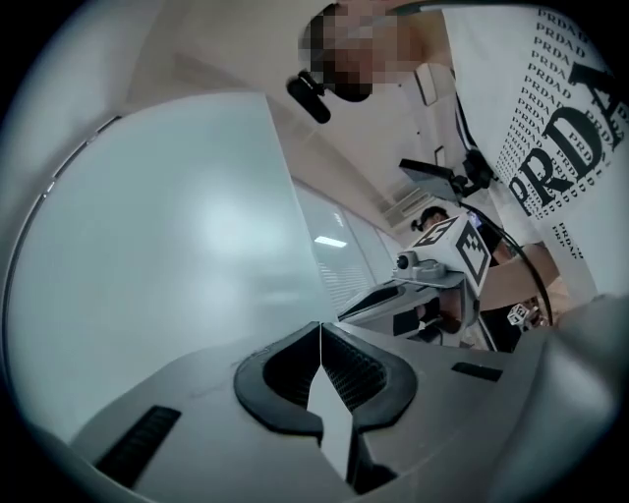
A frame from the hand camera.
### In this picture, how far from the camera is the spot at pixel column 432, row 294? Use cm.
About 10.3 centimeters.

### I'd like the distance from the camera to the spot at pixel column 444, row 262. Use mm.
Estimated at 116 millimeters.

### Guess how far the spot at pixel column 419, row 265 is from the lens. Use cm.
The depth is 14.1 centimeters.

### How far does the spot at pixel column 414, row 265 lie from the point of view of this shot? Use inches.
Estimated at 5.8 inches.

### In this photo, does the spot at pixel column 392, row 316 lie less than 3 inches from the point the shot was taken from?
Nope.

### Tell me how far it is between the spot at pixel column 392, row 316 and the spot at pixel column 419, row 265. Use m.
Around 0.074 meters, point to point.

